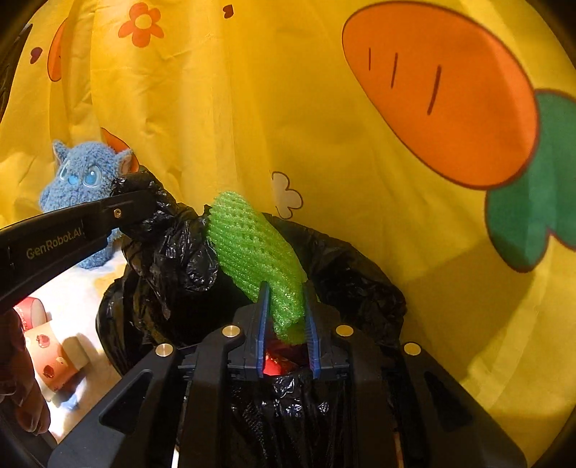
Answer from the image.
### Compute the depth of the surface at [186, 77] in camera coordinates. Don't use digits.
Twenty-five centimetres

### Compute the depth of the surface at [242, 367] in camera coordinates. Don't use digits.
Six centimetres

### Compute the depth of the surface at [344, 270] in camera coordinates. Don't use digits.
Twenty-three centimetres

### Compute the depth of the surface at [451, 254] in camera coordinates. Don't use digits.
Nine centimetres

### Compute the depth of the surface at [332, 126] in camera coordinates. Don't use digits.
Nineteen centimetres

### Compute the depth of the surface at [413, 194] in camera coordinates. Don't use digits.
Eleven centimetres

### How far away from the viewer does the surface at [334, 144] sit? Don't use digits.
Twenty centimetres

